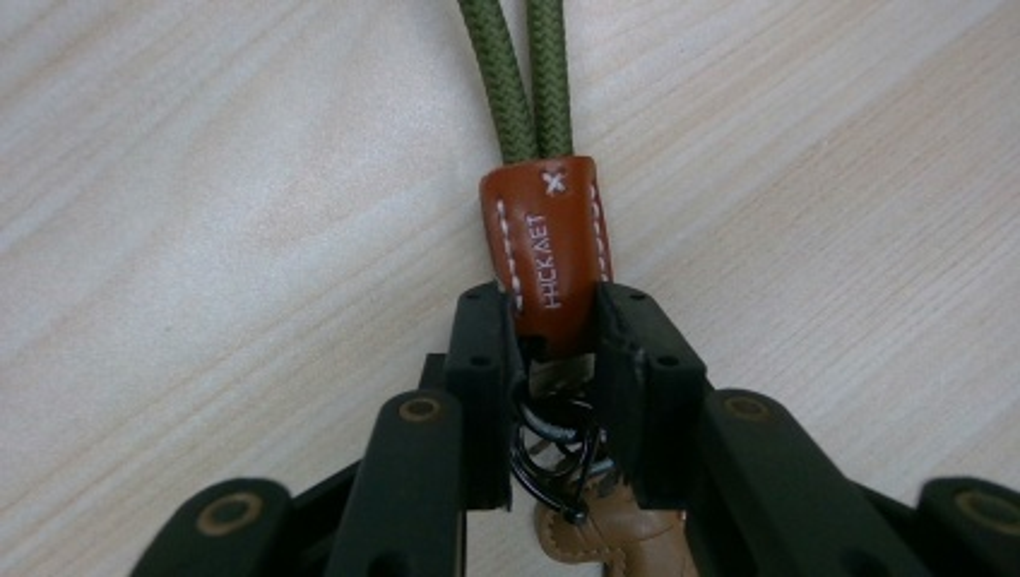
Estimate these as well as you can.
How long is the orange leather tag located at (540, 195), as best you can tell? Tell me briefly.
End to end, the orange leather tag located at (540, 195) spans about 3.3 cm.

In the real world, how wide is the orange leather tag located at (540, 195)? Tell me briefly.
Width-wise, the orange leather tag located at (540, 195) comes in at 2.0 cm.

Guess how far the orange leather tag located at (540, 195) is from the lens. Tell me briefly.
From the lens, the orange leather tag located at (540, 195) is about 8.5 cm away.

